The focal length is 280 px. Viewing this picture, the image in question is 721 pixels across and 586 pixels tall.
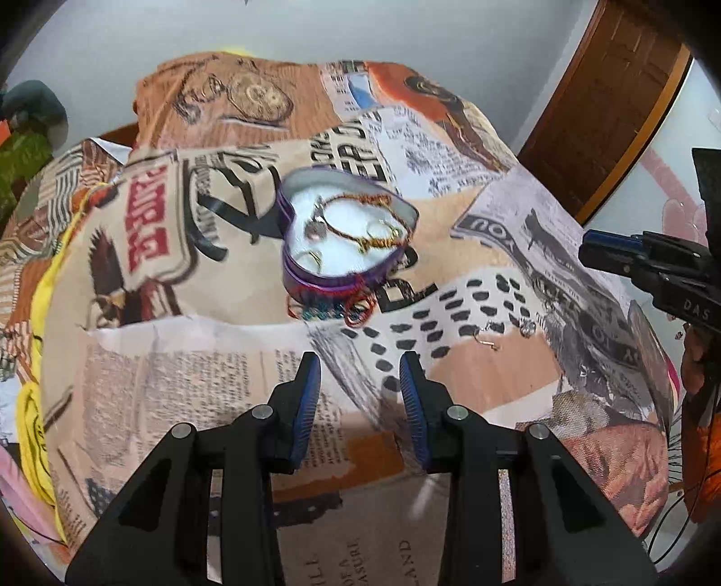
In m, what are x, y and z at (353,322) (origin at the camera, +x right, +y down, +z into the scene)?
(-0.005, 0.020, 0.170)

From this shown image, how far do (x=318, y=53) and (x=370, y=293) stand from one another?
133.0 cm

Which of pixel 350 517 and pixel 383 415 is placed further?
pixel 383 415

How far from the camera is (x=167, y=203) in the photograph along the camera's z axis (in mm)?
163

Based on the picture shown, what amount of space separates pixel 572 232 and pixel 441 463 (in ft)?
1.240

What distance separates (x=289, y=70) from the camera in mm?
479

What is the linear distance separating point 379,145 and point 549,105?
208.6cm

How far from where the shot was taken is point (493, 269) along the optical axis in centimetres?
17.2

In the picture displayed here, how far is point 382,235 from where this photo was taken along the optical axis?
0.179 meters

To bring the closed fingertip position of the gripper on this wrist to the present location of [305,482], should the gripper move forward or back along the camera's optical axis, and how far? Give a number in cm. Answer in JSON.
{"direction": "back", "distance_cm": 2.6}

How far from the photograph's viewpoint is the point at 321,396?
13.3 centimetres

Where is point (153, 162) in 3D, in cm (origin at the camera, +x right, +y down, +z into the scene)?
(-29.3, -18.1, 27.8)

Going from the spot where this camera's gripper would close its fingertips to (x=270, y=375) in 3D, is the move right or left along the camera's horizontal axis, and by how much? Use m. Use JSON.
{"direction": "left", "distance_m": 0.048}

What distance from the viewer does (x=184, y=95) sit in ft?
0.941

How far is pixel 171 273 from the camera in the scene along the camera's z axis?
0.145m

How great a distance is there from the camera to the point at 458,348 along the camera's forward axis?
0.454ft

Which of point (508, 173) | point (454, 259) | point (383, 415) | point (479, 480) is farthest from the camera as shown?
point (508, 173)

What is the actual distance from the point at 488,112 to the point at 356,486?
2.102 meters

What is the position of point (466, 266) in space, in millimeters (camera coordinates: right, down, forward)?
(71, -16, 178)

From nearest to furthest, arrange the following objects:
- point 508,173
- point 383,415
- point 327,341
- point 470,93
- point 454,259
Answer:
point 383,415
point 327,341
point 454,259
point 508,173
point 470,93

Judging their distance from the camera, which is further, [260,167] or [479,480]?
[260,167]

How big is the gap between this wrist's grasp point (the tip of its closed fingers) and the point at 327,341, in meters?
0.034

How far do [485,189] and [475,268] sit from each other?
0.387 ft

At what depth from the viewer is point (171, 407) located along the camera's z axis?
0.106 metres

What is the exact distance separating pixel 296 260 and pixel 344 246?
0.032m

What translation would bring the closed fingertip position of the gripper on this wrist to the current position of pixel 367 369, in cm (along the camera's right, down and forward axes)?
(0.4, 1.0, 2.2)
